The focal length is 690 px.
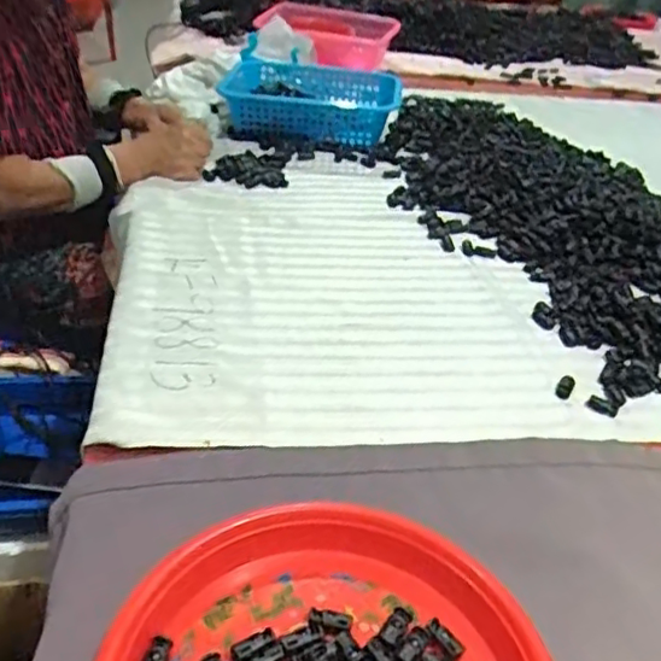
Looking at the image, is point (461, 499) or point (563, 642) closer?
point (563, 642)

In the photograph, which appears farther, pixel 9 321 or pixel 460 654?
pixel 9 321

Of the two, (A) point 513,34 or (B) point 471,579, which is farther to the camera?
(A) point 513,34

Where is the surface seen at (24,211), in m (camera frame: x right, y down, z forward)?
(-0.416, -0.162, 0.944)

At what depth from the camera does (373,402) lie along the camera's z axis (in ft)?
2.083

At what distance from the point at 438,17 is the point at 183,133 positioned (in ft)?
3.854

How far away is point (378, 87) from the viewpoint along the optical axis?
52.51 inches

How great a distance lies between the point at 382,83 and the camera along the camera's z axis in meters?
1.328

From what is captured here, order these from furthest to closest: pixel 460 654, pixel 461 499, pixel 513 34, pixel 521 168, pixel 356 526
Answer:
pixel 513 34
pixel 521 168
pixel 461 499
pixel 356 526
pixel 460 654

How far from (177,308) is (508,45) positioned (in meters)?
1.549

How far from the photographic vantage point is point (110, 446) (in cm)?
54.7

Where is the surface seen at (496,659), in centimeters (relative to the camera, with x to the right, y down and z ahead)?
(10.1, 20.1, 42.3)

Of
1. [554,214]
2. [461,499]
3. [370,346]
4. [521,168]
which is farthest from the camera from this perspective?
[521,168]

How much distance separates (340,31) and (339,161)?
637mm

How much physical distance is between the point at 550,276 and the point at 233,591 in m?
0.562

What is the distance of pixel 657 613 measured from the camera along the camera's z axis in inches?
18.21

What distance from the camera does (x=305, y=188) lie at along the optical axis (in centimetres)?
101.4

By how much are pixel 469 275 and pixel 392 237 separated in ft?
0.406

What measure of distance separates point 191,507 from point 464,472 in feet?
0.705

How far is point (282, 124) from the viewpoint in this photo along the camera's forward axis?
3.839 ft

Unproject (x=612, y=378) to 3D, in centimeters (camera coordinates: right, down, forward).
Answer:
(27.8, 4.7, 68.5)

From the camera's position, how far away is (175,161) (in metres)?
1.018

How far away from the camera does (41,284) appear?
98.5 cm
